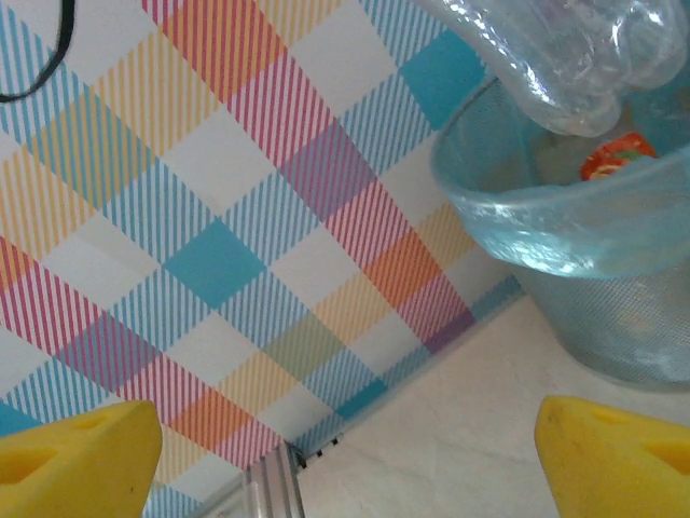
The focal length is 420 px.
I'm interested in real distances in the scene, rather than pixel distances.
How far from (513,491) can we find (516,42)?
16.49 inches

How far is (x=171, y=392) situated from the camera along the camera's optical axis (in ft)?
1.858

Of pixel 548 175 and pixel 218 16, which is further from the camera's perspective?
pixel 548 175

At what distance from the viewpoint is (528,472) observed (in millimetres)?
428

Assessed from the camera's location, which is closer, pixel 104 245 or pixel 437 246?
pixel 104 245

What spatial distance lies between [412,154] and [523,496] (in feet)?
1.272

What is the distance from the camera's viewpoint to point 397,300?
0.603m

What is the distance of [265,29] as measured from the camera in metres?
0.416

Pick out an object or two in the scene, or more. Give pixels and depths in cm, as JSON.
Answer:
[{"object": "held bottle", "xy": [560, 54], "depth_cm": 18.0}, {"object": "bag", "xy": [534, 70], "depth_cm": 18.4}]

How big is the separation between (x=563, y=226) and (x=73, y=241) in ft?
1.530

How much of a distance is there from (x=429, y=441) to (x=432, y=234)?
0.863 ft

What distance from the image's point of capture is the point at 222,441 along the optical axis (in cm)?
62.8

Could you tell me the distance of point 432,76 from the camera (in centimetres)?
48.3

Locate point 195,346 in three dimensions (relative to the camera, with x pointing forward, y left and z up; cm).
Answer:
(54.7, 18.7, -11.2)

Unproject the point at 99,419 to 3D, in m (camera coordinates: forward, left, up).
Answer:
(0.080, 0.046, -0.030)

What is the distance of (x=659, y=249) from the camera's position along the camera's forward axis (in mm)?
246

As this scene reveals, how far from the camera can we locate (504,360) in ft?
1.746

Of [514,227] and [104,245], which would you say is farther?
[104,245]
